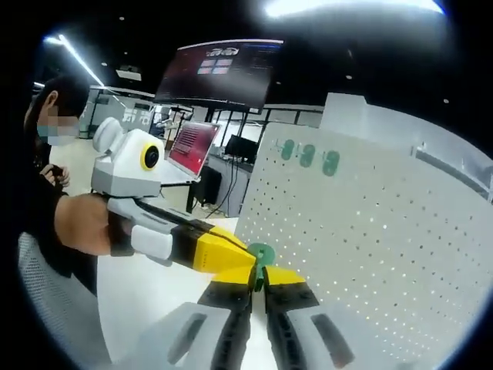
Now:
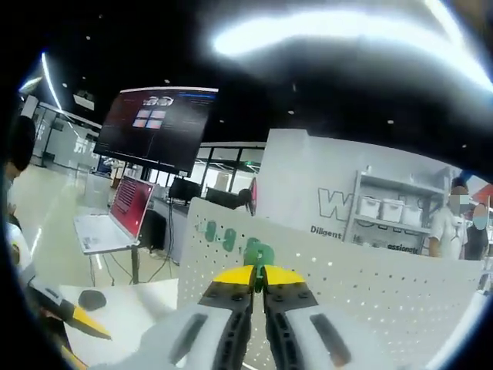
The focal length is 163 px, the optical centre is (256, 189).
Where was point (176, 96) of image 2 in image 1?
[240, 47]
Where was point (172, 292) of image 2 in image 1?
[230, 228]
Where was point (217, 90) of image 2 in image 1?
[282, 42]
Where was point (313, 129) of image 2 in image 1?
[371, 97]
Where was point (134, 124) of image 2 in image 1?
[198, 72]
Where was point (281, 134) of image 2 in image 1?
[339, 99]
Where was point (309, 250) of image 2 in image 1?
[384, 164]
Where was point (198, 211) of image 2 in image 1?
[273, 135]
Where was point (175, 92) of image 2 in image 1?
[239, 44]
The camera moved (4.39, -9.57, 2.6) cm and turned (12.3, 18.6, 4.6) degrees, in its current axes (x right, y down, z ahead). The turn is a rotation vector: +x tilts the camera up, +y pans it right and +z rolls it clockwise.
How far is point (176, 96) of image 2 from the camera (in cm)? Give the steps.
Same point in image 1: (240, 47)
Lens distortion: too large to triangulate
Estimated depth ≈ 51.6 cm
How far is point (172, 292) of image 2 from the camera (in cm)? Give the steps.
Same point in image 1: (230, 228)
Lens distortion: too large to triangulate
Estimated depth ≈ 44.3 cm
